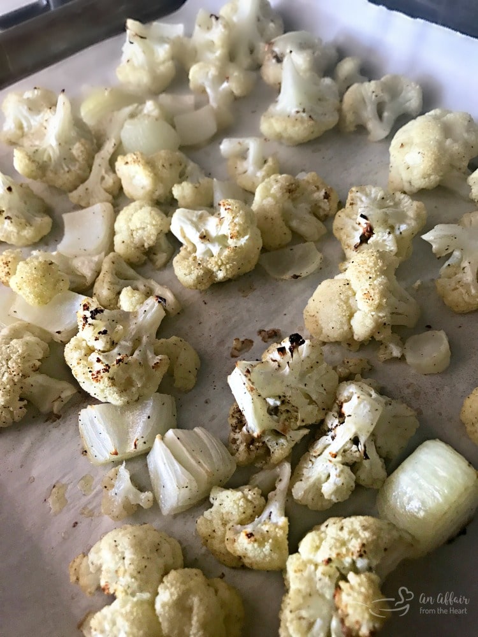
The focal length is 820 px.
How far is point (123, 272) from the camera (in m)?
0.34
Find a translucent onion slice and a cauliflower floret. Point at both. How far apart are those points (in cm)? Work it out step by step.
Translucent onion slice: at (125, 428), depth ≈ 30.0 cm
Cauliflower floret: at (352, 446), depth ≈ 28.2 cm
Difference in the image plane ≈ 8.1 cm
Depth difference = 30.0 - 28.2 = 1.8 cm
Straight-line distance = √(difference in the image plane² + depth difference²) = √(8.1² + 1.8²) = 8.3 cm
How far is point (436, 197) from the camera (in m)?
0.34
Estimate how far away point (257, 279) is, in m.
0.34
